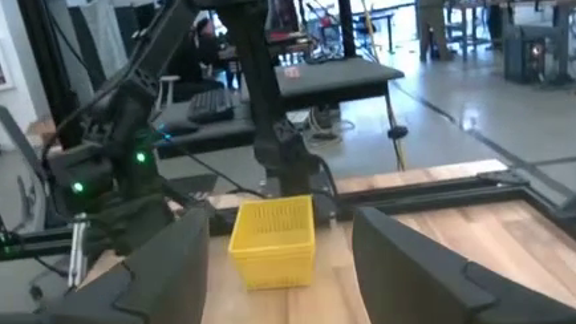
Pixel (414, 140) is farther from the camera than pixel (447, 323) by 3.63 metres.
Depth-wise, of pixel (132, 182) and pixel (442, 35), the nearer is pixel (132, 182).
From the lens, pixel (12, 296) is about 2.23 metres away.
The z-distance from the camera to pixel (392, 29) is 5.31 metres.
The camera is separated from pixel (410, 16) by 5.30 metres.
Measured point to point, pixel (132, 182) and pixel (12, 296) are 2.27 metres apart.
